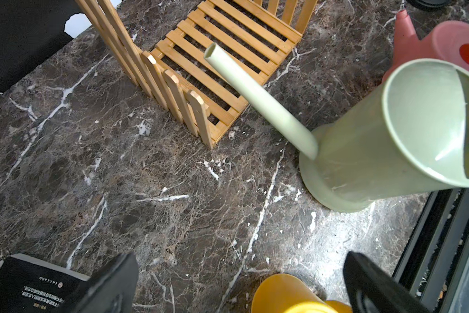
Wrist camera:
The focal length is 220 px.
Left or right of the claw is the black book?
Confirmed: left.
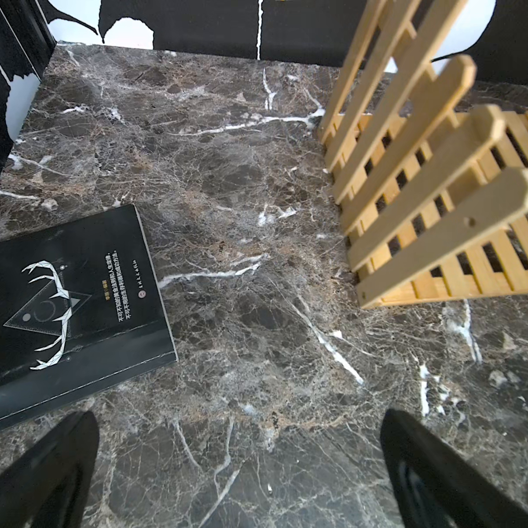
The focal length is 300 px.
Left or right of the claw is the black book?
Confirmed: left.
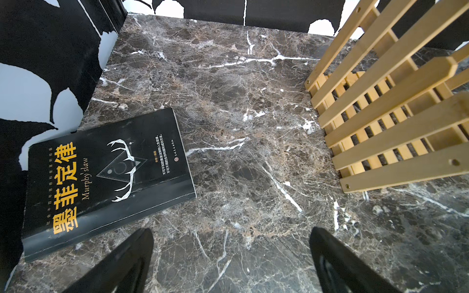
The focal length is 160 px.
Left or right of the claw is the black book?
Confirmed: left.
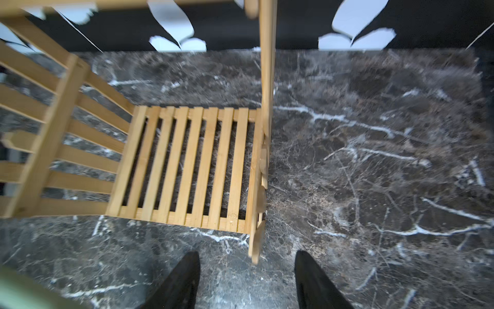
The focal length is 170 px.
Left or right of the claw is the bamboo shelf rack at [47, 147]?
Confirmed: left.
